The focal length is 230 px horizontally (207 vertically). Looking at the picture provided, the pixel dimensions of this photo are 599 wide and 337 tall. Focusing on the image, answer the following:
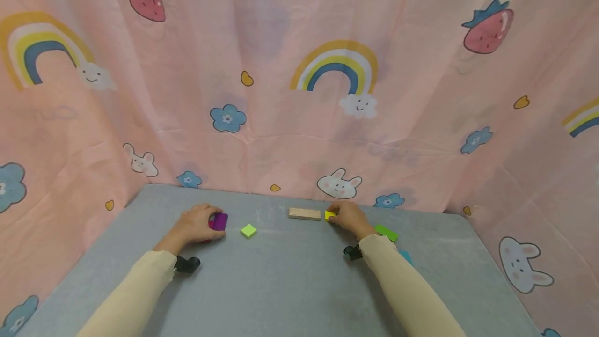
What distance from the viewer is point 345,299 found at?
48.6cm

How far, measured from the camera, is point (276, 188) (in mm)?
693

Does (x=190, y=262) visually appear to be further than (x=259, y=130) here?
No

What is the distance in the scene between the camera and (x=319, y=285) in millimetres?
505

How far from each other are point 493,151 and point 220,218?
73.2 cm

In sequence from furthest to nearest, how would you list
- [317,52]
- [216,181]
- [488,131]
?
1. [216,181]
2. [488,131]
3. [317,52]

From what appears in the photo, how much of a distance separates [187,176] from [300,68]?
0.471 meters

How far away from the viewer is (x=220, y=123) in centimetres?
55.5

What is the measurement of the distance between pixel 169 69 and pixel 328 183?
19.54 inches

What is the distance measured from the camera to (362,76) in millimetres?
459

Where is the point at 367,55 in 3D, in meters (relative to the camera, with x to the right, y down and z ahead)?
(0.148, -0.244, 0.438)

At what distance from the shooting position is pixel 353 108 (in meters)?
0.506

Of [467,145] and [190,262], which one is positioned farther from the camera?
[467,145]

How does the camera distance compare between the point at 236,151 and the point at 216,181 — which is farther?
the point at 216,181

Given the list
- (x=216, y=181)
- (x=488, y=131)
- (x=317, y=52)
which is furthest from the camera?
(x=216, y=181)

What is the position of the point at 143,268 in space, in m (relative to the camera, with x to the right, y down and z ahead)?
(-0.263, 0.198, 0.403)

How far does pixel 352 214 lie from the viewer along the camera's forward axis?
1.810 ft

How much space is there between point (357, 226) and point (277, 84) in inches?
15.62

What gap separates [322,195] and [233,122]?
35.2 cm

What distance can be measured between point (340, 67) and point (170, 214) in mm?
594

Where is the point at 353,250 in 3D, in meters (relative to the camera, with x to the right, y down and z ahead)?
(0.141, 0.205, 0.510)

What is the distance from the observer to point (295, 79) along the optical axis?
477 mm

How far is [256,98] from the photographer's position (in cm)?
51.2
